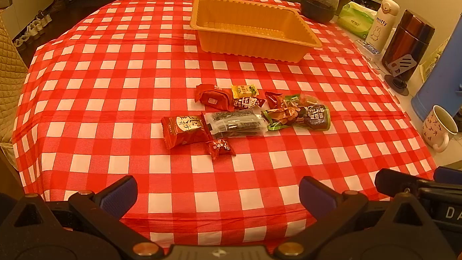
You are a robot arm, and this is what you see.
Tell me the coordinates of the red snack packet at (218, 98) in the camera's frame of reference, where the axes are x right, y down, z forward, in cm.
(0.0, -2.9, 38.6)

